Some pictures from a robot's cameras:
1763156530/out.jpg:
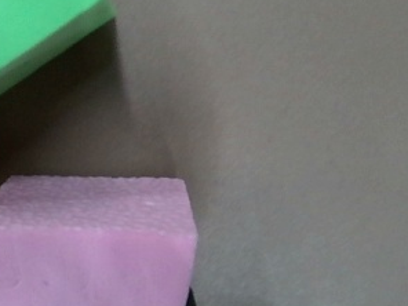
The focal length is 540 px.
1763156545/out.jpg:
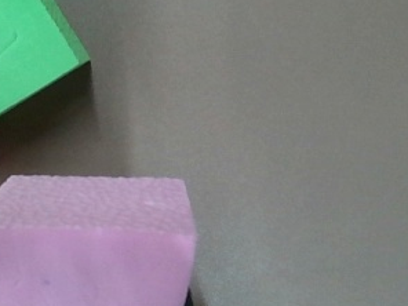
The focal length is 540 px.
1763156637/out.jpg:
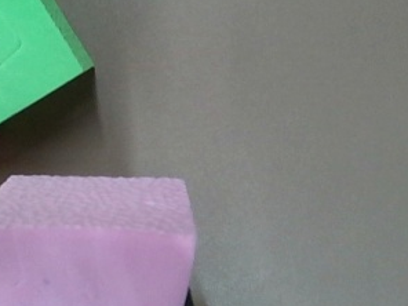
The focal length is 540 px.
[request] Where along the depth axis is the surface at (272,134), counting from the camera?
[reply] The camera is 272 mm from the surface at (272,134).
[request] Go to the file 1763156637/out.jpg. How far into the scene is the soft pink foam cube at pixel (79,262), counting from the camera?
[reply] Depth: 129 mm.
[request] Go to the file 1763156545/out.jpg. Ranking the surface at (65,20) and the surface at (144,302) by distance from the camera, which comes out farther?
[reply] The surface at (65,20), by depth.
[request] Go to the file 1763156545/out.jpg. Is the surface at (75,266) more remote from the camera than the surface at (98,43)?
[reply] No
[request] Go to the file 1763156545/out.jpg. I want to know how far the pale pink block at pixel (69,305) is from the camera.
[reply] The pale pink block at pixel (69,305) sits about 131 mm away.
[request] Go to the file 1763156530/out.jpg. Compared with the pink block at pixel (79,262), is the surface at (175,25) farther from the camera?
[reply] Yes
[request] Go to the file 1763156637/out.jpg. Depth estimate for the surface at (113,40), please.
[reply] I'd say 252 mm.
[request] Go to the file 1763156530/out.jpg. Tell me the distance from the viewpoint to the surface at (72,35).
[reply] About 151 mm.
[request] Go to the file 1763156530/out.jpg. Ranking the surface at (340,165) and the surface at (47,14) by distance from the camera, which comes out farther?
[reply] It would be the surface at (340,165).
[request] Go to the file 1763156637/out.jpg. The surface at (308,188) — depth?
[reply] Approximately 280 mm.
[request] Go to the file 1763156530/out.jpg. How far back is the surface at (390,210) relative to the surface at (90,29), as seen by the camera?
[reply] Around 39 mm, I think.
